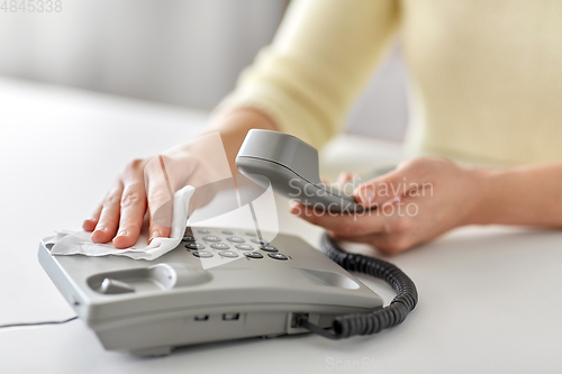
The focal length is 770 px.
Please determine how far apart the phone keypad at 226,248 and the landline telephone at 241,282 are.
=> 2 inches
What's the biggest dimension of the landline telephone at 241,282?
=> 8 inches
